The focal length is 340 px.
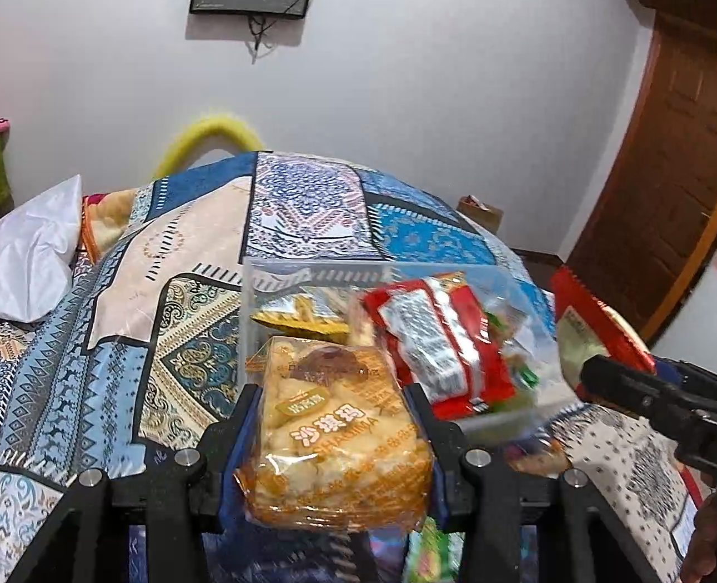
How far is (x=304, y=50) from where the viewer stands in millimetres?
994

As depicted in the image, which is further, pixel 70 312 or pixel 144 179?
pixel 144 179

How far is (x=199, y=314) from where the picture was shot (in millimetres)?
303

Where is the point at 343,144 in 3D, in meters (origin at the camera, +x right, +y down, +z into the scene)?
(-0.053, -0.587, 1.280)

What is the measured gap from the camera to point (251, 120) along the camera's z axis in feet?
3.660

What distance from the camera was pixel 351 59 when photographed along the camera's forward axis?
1057 mm

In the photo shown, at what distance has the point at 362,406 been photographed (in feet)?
0.313

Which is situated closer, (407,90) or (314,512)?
(314,512)

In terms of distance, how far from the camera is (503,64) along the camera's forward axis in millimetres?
1167

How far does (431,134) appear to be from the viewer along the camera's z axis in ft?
4.391

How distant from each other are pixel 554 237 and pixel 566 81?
3.373 feet

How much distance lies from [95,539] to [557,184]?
2.159 metres

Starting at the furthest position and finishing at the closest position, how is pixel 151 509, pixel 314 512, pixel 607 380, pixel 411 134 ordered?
pixel 411 134, pixel 607 380, pixel 314 512, pixel 151 509

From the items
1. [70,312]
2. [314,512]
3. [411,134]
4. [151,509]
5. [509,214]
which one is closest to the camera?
[151,509]

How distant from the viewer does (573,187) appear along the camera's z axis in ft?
5.664

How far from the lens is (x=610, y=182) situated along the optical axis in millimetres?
1600

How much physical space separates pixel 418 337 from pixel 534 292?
318 millimetres

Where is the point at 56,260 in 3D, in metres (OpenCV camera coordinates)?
(-0.588, -0.069, 0.472)

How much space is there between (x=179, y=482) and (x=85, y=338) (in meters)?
0.302

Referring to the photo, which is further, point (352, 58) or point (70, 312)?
point (352, 58)

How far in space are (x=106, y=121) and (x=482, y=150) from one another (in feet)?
5.311

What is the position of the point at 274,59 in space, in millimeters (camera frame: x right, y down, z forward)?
(-283, -833, 987)

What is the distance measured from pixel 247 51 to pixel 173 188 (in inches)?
30.66
